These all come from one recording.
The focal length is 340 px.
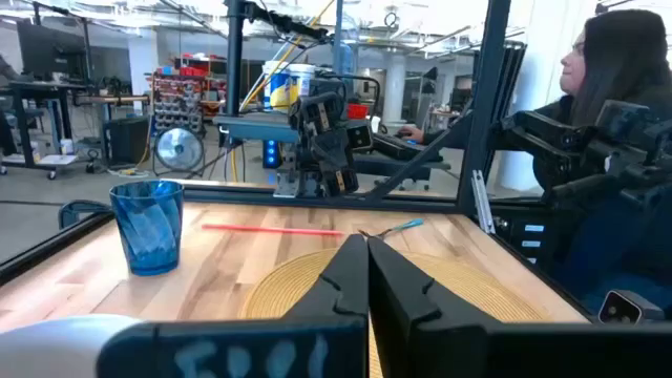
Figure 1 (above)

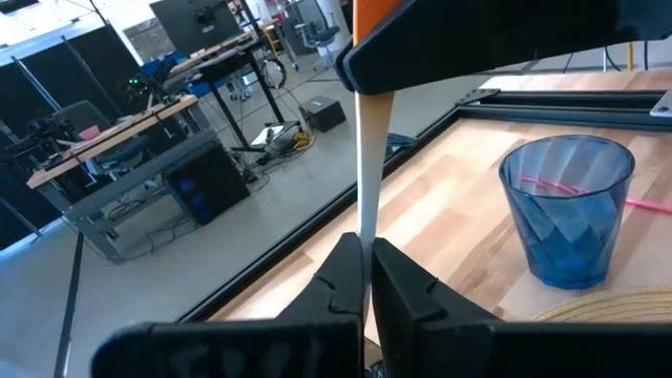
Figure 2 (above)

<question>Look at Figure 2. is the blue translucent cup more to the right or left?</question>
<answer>Right</answer>
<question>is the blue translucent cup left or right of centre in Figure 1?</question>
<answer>Left</answer>
